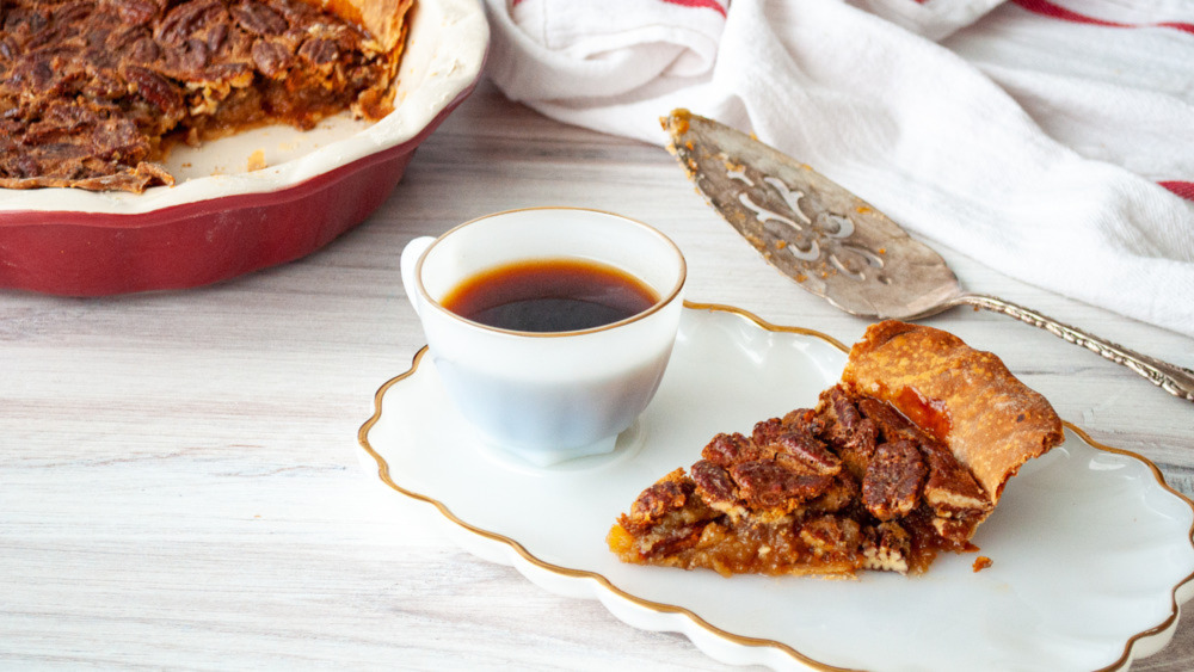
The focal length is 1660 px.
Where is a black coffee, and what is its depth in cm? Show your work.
Location: (549, 295)
Endpoints: (439, 302), (657, 295)
Span in the image = √((657 − 439)² + (302 − 295)²) = 218 px
Physical span ≈ 6.0 cm
Depth = focal length × physical span / span in the image = 1660 × 6.0 / 218 = 45.7 cm
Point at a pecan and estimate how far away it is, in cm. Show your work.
Location: (775, 484)
Endpoints: (730, 474), (828, 488)
Span in the image = √((828 − 730)² + (488 − 474)²) = 99 px
Physical span ≈ 2.5 cm
Depth = focal length × physical span / span in the image = 1660 × 2.5 / 99 = 41.9 cm
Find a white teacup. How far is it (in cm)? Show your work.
Location: (549, 365)
Endpoints: (401, 260), (657, 387)
Span in the image = √((657 − 401)² + (387 − 260)²) = 286 px
Physical span ≈ 7.5 cm
Depth = focal length × physical span / span in the image = 1660 × 7.5 / 286 = 43.5 cm
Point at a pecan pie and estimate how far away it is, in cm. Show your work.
Location: (854, 468)
Endpoints: (617, 554), (1044, 400)
Span in the image = √((1044 − 617)² + (554 − 400)²) = 454 px
Physical span ≈ 11.6 cm
Depth = focal length × physical span / span in the image = 1660 × 11.6 / 454 = 42.4 cm
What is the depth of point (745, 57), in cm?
62.1
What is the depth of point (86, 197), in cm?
50.4
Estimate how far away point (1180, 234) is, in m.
0.570
